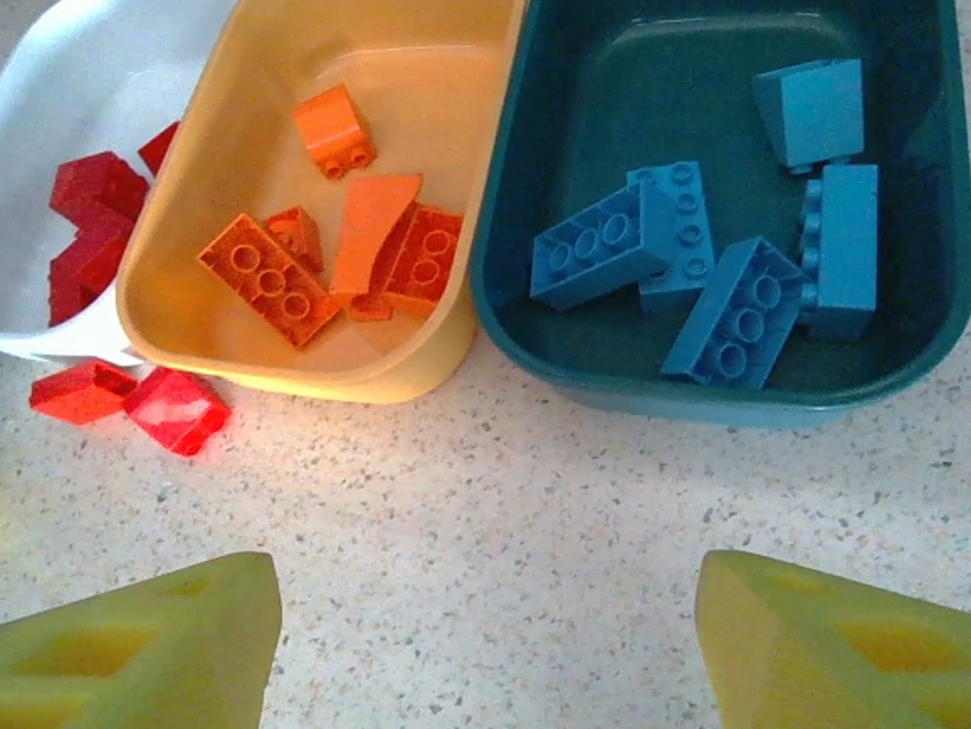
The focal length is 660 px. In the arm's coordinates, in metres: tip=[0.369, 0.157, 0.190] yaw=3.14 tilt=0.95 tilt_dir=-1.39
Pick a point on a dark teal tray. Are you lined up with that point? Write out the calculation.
Dark teal tray: at (659, 66)
Going straight down, the gripper lands at: (603, 636)
Gap right in the picture ≈ 0.056 m
Gap up in the picture ≈ 0.271 m
Picture right, in the arm's axes = (cos(yaw), sin(yaw)) = (cos(3.14), sin(3.14)) = (-1.000, 0.002)
Picture up, in the arm's axes = (-sin(yaw), cos(yaw)) = (-0.002, -1.000)
Move = gap right * picture right + gap up * picture up = 0.056 * (-1.000, 0.002) + 0.271 * (-0.002, -1.000) = (-0.057, -0.271) m
Target = tip + move = (0.369, 0.157) + (-0.057, -0.271) = (0.312, -0.114) m
Length of the move = sqrt((-0.057)^2 + (-0.271)^2) = 0.277 m
Lined up (within 0.02 m)? 0.277 >= 0.02, so no
